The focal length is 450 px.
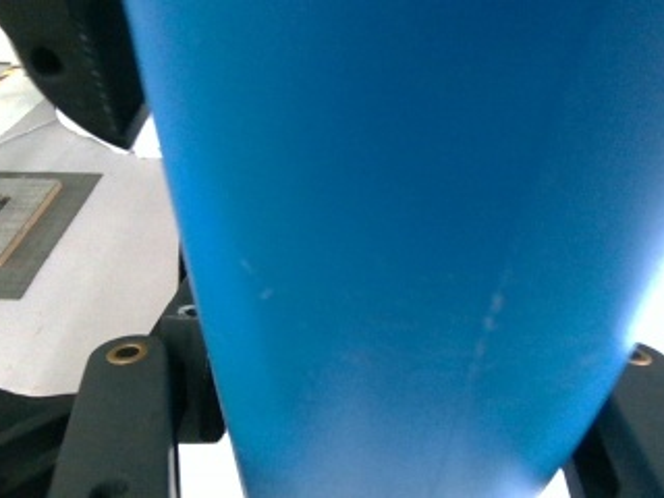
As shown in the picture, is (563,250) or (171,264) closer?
(563,250)

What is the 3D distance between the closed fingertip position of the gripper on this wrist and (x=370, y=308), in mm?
65

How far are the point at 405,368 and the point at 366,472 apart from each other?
0.021 metres

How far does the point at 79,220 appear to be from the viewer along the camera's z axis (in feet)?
4.474

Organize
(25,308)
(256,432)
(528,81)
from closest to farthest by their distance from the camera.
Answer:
1. (528,81)
2. (256,432)
3. (25,308)

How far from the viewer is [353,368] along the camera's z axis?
0.174 feet

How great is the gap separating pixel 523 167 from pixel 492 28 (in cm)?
1.2

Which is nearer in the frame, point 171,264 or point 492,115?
point 492,115

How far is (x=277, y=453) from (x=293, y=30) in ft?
0.184

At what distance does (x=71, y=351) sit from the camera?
1.012 m

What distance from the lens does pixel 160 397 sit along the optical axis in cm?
6.8

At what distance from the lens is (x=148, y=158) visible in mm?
1644

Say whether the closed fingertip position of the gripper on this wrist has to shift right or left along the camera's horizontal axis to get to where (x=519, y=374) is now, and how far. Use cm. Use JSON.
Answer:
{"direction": "right", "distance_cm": 2.0}

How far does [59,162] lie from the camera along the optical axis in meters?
1.609

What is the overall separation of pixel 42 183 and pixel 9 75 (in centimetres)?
120.7

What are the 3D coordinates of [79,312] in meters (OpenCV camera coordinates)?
(-0.636, 0.160, 1.099)

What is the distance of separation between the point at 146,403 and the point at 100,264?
1.315 metres

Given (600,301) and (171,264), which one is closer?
(600,301)

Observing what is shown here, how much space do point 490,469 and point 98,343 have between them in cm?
114.1

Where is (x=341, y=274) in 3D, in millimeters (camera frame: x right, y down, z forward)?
(1, 3, 45)

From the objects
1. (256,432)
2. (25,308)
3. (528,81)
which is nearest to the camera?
(528,81)

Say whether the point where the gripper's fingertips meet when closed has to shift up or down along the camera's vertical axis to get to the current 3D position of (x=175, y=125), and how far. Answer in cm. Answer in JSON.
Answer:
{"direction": "up", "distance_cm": 1.8}

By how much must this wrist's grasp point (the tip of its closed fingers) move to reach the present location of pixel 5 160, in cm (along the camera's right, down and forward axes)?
(-122.2, -33.6, 149.2)

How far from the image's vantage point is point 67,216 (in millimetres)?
1373

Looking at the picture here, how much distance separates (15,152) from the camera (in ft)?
5.437

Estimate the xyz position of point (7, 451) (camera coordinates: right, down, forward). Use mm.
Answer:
(-48, 30, 64)

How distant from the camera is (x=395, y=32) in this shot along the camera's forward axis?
0.109 ft
